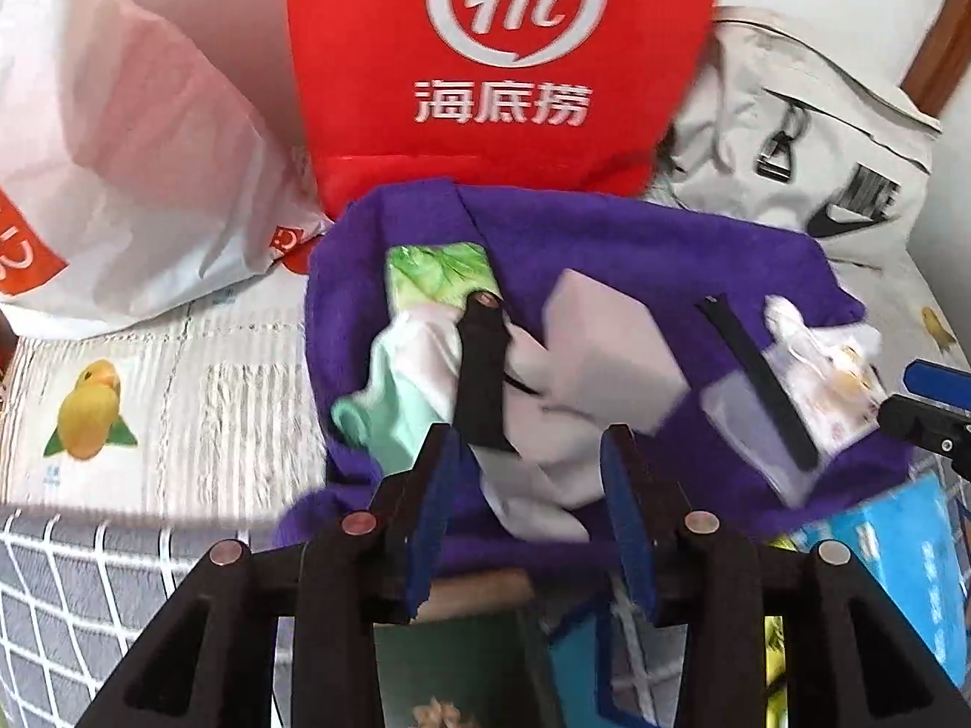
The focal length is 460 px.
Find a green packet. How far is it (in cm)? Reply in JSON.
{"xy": [423, 272], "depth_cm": 22.7}
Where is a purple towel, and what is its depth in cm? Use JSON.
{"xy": [662, 256], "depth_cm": 30.1}
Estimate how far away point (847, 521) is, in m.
0.180
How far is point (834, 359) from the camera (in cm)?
25.8
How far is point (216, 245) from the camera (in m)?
0.204
